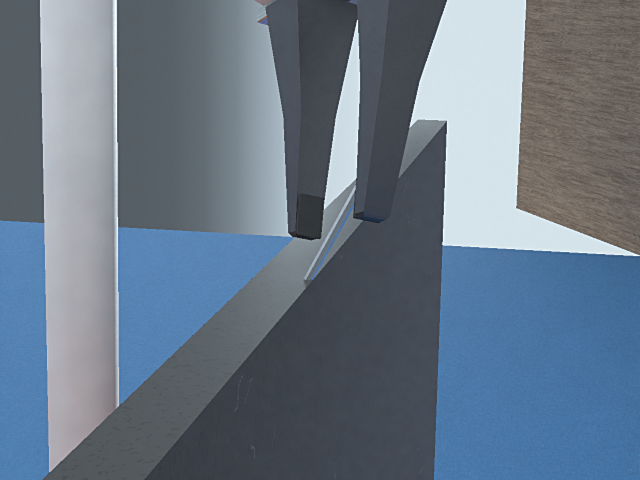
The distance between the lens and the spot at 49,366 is 75 centimeters.
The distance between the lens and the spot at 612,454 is 302 centimeters.
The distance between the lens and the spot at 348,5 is 47 centimeters.
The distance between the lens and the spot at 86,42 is 70 centimeters.
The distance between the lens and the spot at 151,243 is 519 centimeters.
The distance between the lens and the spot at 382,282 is 61 centimeters.
